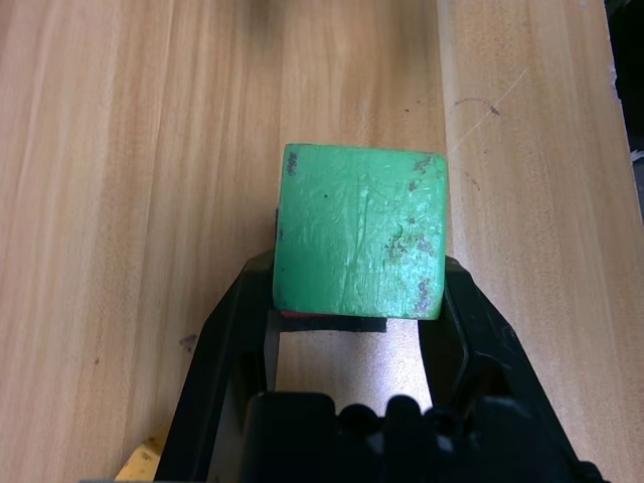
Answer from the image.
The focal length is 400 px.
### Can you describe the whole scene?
A black two-fingered gripper reaches up from the bottom of the view with a scuffed green block between its fingers. Beneath it is a light brown wood-grain surface with a few scratches and dark marks. Part of something yellow shows near the bottom left, and the top right corner is dark.

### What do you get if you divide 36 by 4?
Dividing 36 by 4 gives 9.

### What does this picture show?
A black gripper is holding a worn green block above a wooden surface.

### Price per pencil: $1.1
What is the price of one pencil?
$1.1

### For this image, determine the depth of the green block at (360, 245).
Approximately 3.5 inches.

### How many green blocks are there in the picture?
Just one

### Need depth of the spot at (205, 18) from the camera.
Approximately 8.0 inches.

